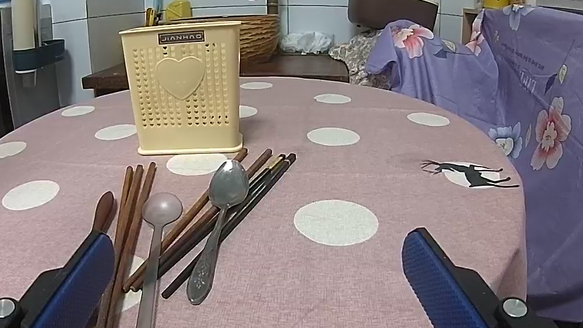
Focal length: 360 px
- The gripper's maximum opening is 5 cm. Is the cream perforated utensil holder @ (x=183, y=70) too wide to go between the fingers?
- yes
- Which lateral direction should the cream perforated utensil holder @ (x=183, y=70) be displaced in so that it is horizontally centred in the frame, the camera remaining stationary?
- right
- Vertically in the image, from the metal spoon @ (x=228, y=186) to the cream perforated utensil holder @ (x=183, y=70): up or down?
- up
